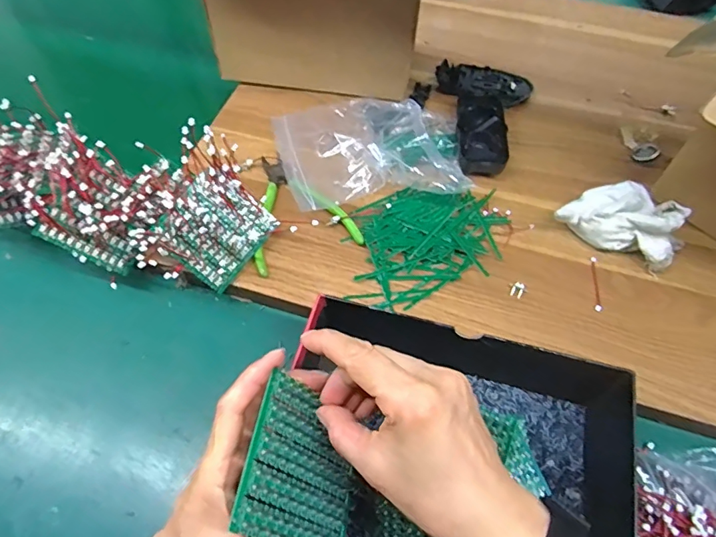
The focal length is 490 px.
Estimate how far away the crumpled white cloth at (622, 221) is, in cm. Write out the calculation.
Endpoints: (555, 211), (673, 259)
Physical size ≈ 12.2 cm
Size in the image = sqrt((673 - 555)^2 + (259 - 211)^2) = 127 px
Distance from the camera = focal length * physical size / size in the image = 490 * 12.2 / 127 = 47.1 cm
